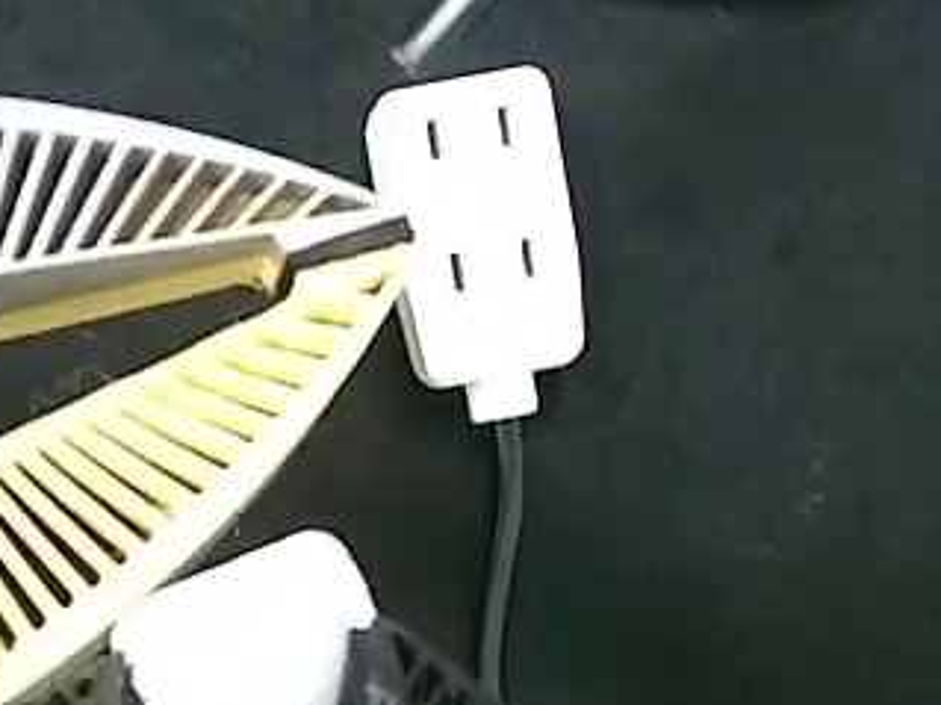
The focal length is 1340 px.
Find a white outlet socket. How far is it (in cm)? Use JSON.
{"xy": [482, 222], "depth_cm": 21.7}
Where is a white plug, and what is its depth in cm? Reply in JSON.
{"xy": [243, 650], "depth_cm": 12.9}
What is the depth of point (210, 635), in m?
0.129
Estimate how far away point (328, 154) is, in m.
0.235
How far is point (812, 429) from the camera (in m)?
0.248
